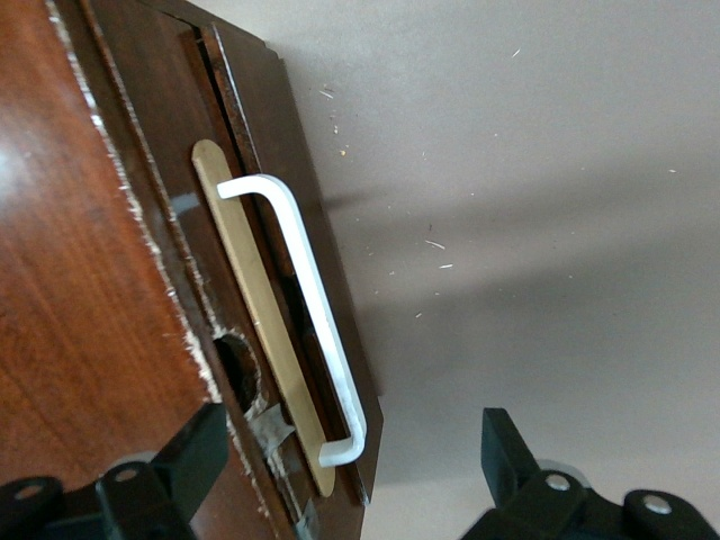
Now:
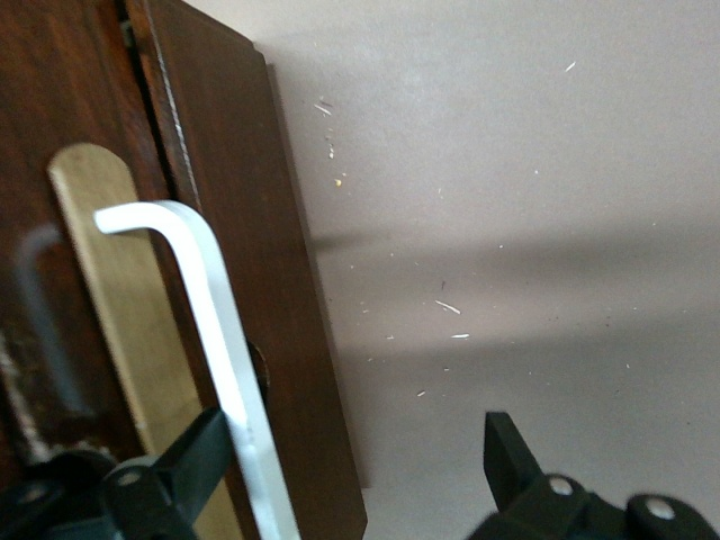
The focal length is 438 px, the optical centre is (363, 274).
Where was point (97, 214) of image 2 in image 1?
[218, 186]
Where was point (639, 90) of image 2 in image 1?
[566, 68]
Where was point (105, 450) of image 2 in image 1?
[242, 336]
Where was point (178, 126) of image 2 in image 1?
[244, 121]
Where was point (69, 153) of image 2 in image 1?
[199, 147]
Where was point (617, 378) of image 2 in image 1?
[563, 286]
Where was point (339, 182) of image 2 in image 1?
[343, 153]
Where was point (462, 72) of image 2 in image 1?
[436, 60]
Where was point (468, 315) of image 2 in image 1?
[451, 249]
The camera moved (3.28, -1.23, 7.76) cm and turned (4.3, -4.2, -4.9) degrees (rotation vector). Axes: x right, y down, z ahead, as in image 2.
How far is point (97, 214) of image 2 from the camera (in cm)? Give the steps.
In image 1: (218, 186)
Lens distortion: small
With the camera's turn undone = (218, 186) rotated by (-4.3, 4.2, 4.9) degrees = (261, 211)
Disparity in x = 261 - 97 = 164 px
Pixels from centre = 261 - 363 = -102 px
Depth = (focal length · move right - pixels from centre · move ahead) / disparity = (438 · 3.28 - (-102) · 7.76) / 164 = (1436.64 - (-791.52)) / 164 = 2228.16 / 164 = 13.6 cm
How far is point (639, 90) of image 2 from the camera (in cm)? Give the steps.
In image 1: (566, 68)
Lens distortion: small
With the camera's turn undone = (566, 68) rotated by (-4.3, 4.2, 4.9) degrees = (615, 119)
Disparity in y = 119 - 90 = 29 px
Pixels from centre = 119 - 274 = -155 px
Depth = (focal length · move down - pixels from centre · move ahead) / disparity = (438 · (-1.23) - (-155) · 7.76) / 29 = (-538.74 - (-1202.8)) / 29 = 664.06 / 29 = 22.9 cm
